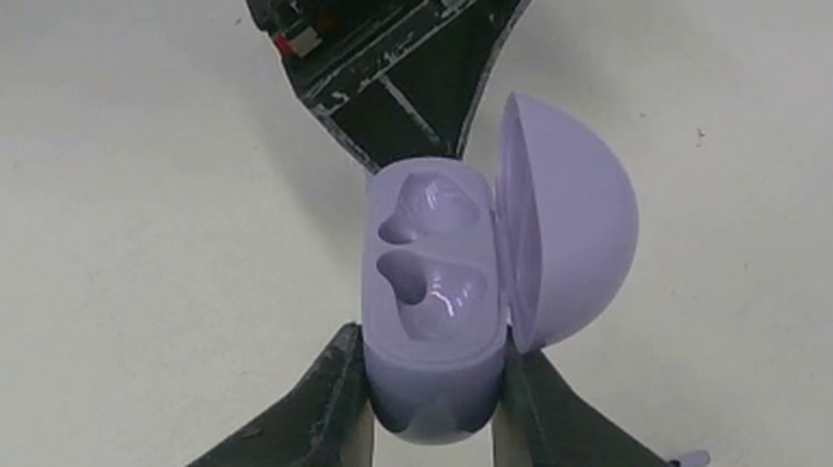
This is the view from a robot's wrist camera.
(1) How broad is the pale purple charging case near (468, 262)? (Unit: centimetres) Digits only.
Solution: 4.5
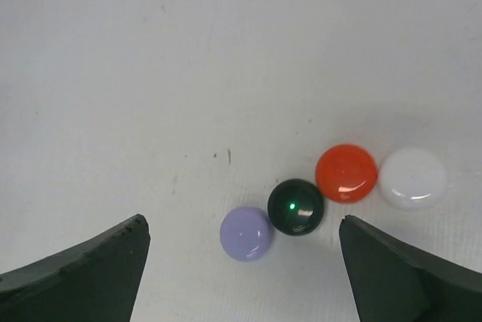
(2) How broad is the red disc near (346, 169)? (Unit: centimetres) Digits only.
Solution: 4.8
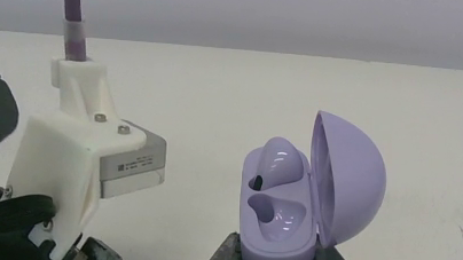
(3) How broad is the earbud near (280, 166)? (Unit: centimetres) Digits only.
Solution: 1.4
